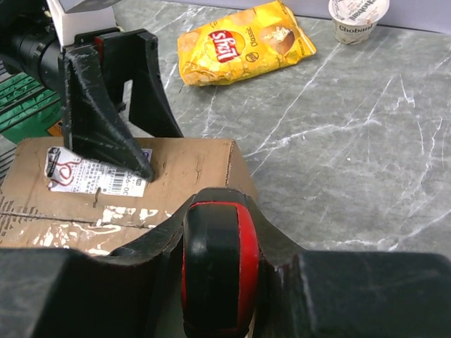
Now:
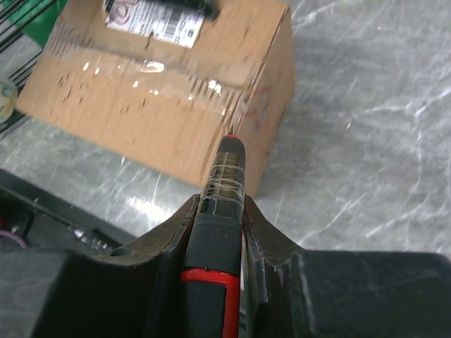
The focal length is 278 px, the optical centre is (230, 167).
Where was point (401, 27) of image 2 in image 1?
[369, 161]
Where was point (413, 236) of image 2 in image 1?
out of view
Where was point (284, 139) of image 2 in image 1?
hidden
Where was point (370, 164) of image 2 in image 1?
hidden
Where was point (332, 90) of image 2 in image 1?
[304, 217]
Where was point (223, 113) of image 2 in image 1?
hidden
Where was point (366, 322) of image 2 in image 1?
on the gripper
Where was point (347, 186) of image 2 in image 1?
hidden
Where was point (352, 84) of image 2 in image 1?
[324, 213]
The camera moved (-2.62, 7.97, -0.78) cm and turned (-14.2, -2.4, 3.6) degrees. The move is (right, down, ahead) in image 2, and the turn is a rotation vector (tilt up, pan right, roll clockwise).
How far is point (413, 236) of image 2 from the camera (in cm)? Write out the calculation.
Match in image 1: out of view, so can't triangulate
Estimated depth ≈ 36.0 cm
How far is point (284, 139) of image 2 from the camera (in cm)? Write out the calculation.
Match in image 1: hidden, so can't triangulate
Estimated depth ≈ 42.1 cm
